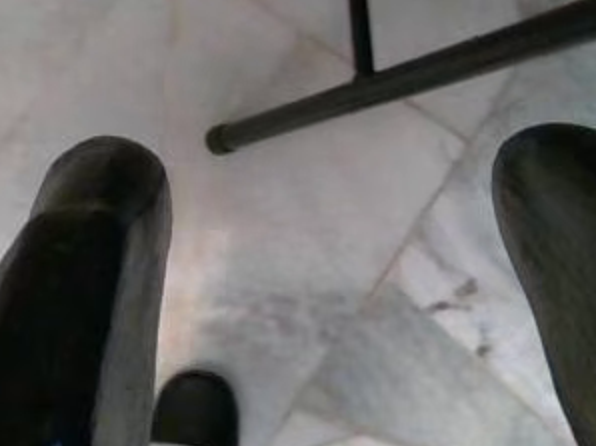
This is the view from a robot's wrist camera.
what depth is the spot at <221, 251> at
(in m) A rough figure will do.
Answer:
Around 0.66 metres
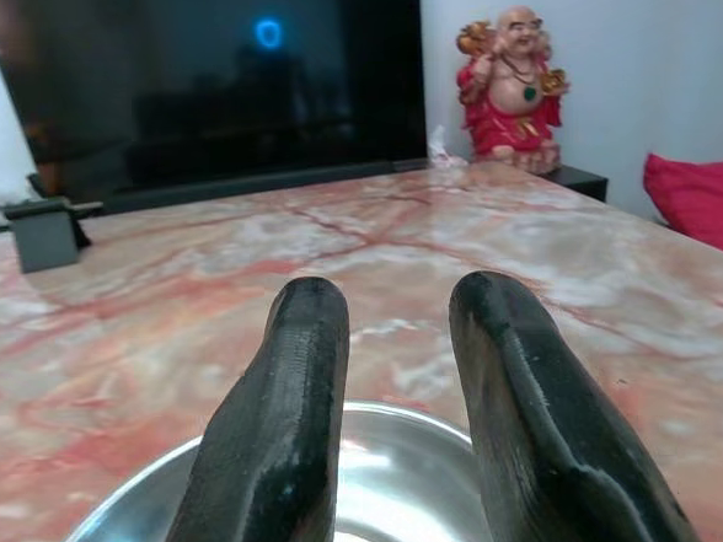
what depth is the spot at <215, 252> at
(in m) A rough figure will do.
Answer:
Around 0.59 metres
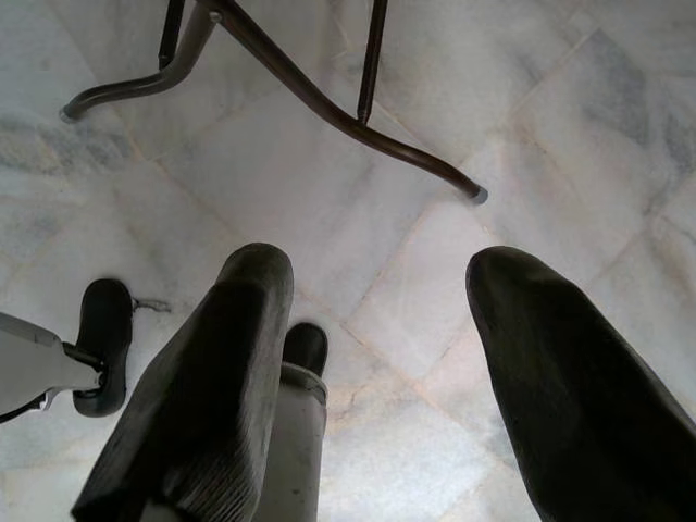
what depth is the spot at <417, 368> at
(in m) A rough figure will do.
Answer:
Around 0.65 metres
